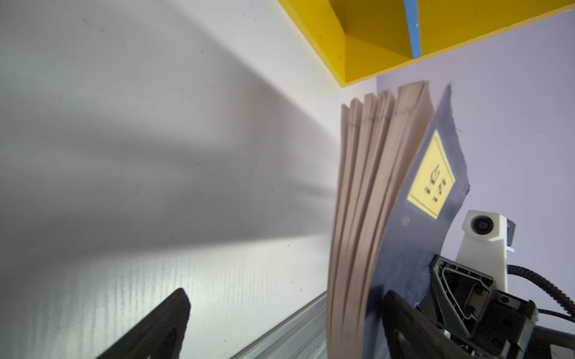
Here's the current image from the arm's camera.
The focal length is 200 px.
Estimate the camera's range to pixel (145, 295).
134mm.
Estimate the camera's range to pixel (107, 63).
123mm.
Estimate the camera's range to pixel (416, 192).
92mm.
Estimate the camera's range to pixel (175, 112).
154mm.
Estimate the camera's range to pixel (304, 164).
304mm.
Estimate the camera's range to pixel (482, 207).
585mm.
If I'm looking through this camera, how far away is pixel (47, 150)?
102mm.
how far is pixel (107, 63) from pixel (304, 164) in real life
231mm.
